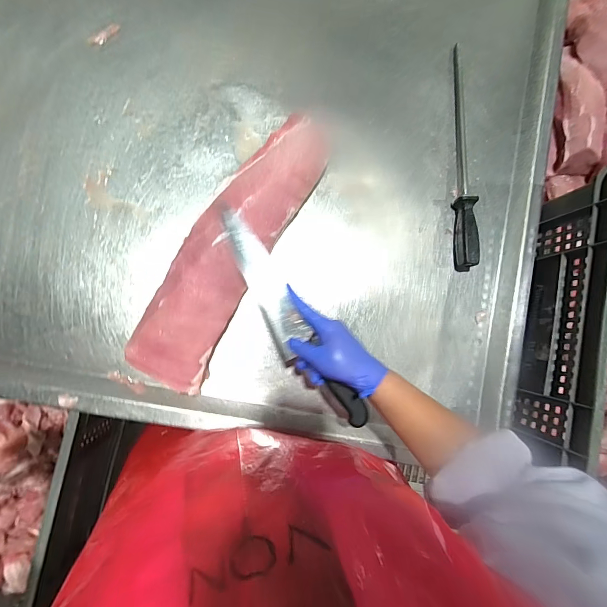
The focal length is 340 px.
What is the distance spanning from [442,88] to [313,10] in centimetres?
27.2

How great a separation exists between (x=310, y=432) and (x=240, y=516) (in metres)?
0.274

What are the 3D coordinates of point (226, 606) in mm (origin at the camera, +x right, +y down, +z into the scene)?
(-45, 179, 204)

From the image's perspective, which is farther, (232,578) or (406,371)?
(406,371)

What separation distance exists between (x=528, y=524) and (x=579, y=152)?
0.797 metres

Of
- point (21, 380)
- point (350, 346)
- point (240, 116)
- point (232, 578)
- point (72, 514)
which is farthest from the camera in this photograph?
point (72, 514)

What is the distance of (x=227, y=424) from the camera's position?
52.2 centimetres

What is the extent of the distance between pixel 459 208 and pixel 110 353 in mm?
624

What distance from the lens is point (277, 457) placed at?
0.356 meters

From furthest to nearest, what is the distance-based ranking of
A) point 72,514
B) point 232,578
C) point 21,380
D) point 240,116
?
point 72,514 → point 240,116 → point 21,380 → point 232,578

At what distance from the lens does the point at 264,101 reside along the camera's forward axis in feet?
1.946

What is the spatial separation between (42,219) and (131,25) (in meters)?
0.357

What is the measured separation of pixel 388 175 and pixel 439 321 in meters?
0.271

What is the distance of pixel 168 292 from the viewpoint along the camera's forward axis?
1.637ft

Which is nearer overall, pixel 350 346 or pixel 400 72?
pixel 350 346

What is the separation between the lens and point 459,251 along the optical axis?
59.6cm

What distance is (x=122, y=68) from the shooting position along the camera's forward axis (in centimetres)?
56.8

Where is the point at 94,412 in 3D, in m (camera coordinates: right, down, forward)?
(-0.303, 0.158, 0.502)

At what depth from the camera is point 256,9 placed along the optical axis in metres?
0.605

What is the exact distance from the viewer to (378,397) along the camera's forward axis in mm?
422

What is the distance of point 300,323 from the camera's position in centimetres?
47.3

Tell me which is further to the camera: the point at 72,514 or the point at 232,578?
the point at 72,514

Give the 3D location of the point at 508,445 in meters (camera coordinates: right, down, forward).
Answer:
(0.231, 0.160, 0.388)
